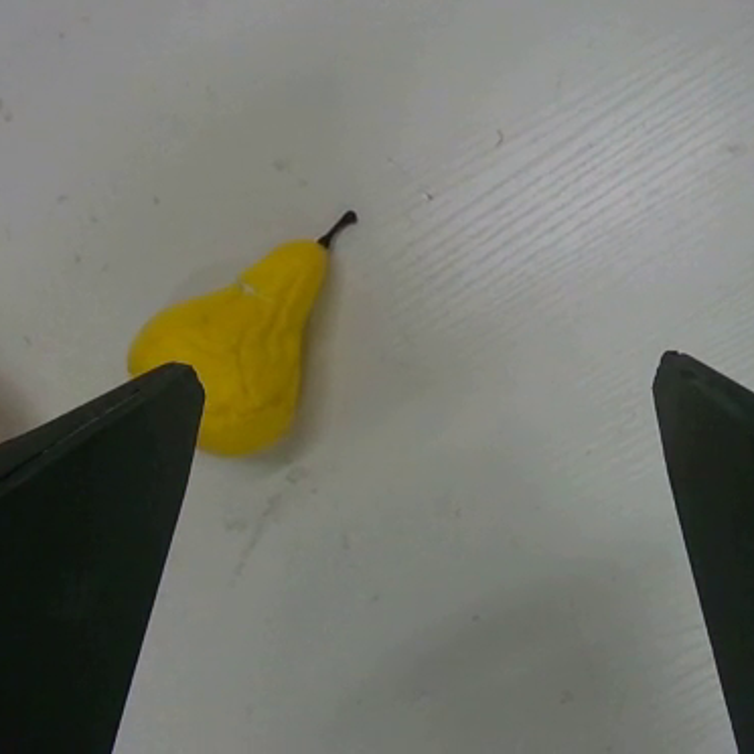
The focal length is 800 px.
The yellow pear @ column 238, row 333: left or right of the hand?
Left
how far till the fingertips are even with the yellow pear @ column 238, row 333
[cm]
~8.9 centimeters
